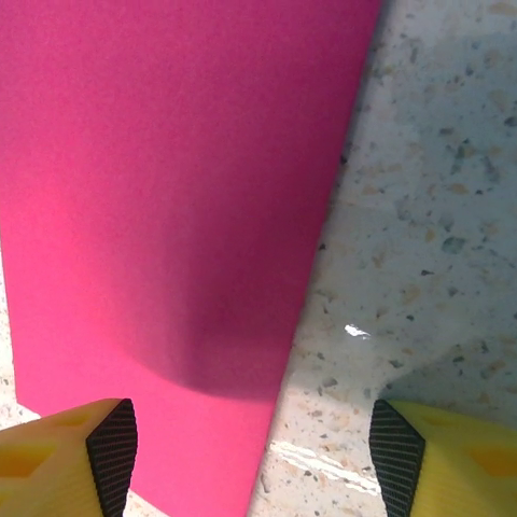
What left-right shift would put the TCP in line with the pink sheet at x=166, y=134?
2.0 centimetres left, roughly.

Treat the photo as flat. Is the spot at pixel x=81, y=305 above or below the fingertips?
In the photo, the spot at pixel x=81, y=305 is above the fingertips.

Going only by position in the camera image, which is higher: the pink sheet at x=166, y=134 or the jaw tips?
The pink sheet at x=166, y=134 is higher in the camera image.

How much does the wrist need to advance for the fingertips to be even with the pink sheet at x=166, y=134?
Close to 2.8 centimetres.

